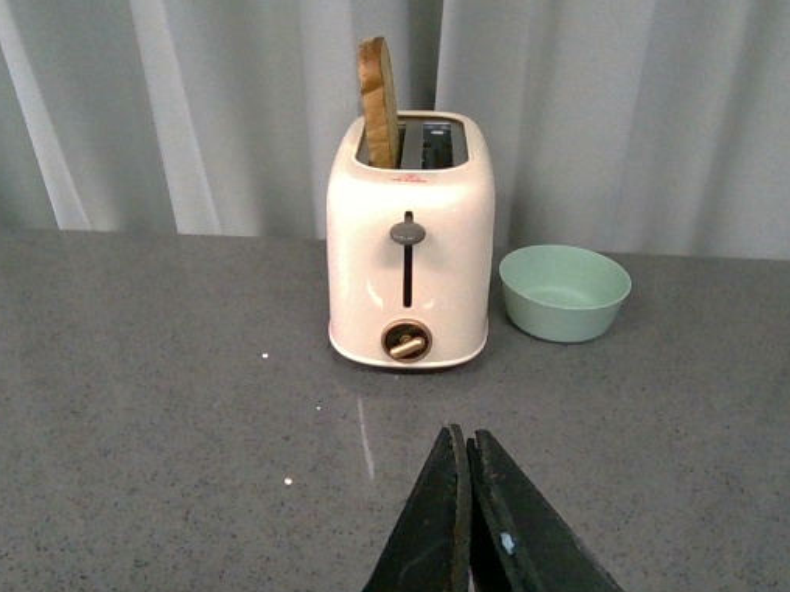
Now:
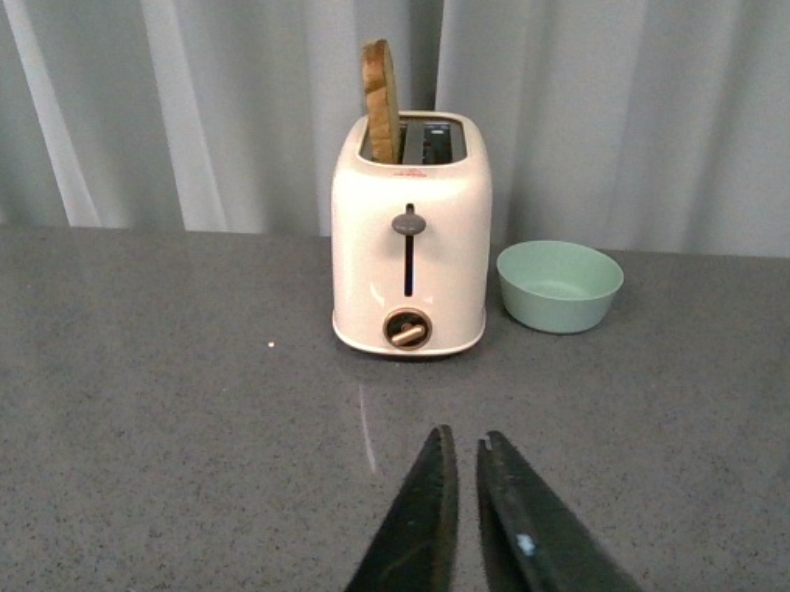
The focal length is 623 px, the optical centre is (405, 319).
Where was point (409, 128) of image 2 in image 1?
[408, 128]
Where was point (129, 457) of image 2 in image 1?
[115, 479]
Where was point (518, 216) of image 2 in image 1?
[521, 218]
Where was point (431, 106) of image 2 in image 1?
[431, 104]
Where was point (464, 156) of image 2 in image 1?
[465, 159]
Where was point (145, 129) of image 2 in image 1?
[135, 129]
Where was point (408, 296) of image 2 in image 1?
[407, 306]
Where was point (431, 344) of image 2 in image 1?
[431, 356]
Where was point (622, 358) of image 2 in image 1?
[630, 369]
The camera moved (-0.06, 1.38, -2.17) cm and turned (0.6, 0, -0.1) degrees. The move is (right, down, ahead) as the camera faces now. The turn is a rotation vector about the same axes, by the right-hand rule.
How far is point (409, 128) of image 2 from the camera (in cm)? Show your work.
In image 1: (408, 128)
Lens distortion: small
Corrected for the turn = (408, 128) rotated by (-0.6, 0, 0.1) degrees = (408, 135)
Disparity in y = 135 − 128 = 7 px, too small to triangulate
Depth by eye ≈ 59.3 cm
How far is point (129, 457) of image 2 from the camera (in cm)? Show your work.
In image 1: (115, 479)
Lens distortion: small
Corrected for the turn = (115, 479) rotated by (-0.6, 0, 0.1) degrees = (114, 485)
Disparity in y = 485 − 457 = 28 px
Pixels from centre = 485 − 319 = 166 px
Depth = (focal length × move down − pixels from centre × move ahead) ÷ disparity = (623 × 1.38 − 166 × (-2.17)) ÷ 28 = (859.74 − (-360.22)) ÷ 28 = 1219.96 ÷ 28 = 43.6 cm
